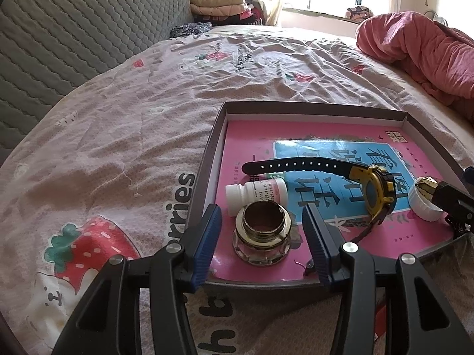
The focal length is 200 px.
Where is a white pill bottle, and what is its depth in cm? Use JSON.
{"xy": [271, 189], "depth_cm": 15.1}
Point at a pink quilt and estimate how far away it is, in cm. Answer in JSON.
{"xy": [397, 41], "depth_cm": 61.7}
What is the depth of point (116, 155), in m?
0.198
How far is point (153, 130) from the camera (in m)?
0.246
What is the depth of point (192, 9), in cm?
134.4
